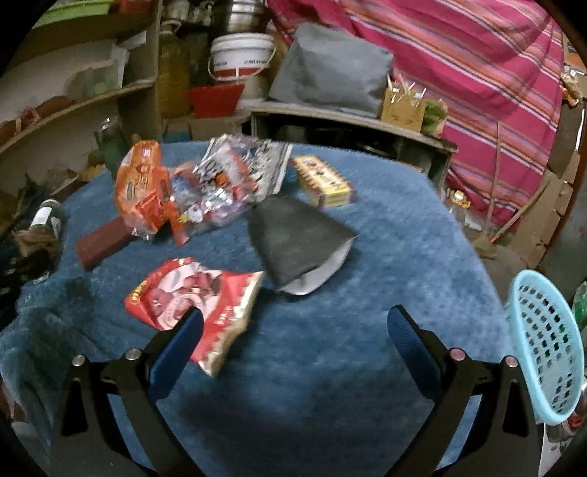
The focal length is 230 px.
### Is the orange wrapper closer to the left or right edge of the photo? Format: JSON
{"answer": "left"}

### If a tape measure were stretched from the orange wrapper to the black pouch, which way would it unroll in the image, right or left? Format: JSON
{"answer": "right"}

